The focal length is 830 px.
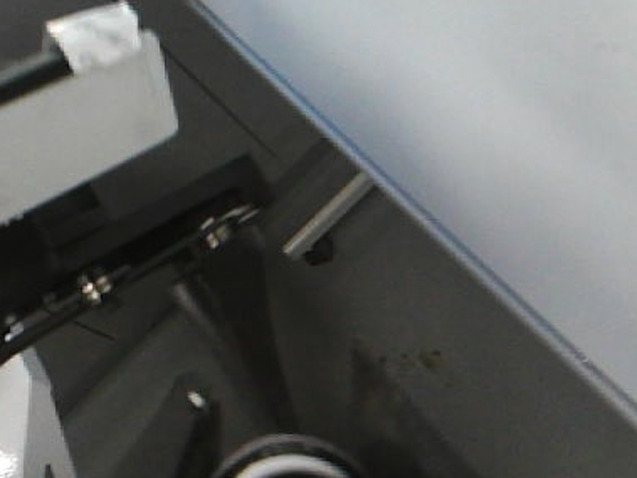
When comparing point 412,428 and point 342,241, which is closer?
point 412,428

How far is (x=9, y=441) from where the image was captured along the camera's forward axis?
56.3cm

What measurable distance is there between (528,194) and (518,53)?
0.08 meters

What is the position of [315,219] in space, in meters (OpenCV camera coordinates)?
(-0.006, -0.032, 1.347)

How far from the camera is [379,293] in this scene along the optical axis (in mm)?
1293

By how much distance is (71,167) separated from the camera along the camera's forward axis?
6.59 inches

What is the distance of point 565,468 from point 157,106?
103.9 centimetres

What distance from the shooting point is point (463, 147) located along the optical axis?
497mm

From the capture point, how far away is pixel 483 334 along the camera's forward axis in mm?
1204

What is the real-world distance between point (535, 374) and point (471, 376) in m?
0.09

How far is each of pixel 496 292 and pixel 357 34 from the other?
0.622ft

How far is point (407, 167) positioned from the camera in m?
0.56

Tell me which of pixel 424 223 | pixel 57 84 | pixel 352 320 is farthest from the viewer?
pixel 352 320

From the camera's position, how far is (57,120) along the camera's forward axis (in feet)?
0.54

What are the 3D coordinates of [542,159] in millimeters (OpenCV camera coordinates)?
(116, -42, 439)

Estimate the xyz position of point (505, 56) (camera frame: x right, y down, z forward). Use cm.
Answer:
(9.6, -9.4, 42.9)

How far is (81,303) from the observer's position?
221 millimetres

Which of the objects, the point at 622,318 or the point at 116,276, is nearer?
the point at 116,276

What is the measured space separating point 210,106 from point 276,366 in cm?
95.3

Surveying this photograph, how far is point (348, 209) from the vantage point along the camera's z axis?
1.36m

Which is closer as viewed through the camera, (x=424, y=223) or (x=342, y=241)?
(x=424, y=223)

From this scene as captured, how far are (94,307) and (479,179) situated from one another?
0.32 m

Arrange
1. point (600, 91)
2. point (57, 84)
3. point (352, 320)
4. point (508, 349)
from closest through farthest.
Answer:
point (57, 84) < point (600, 91) < point (508, 349) < point (352, 320)
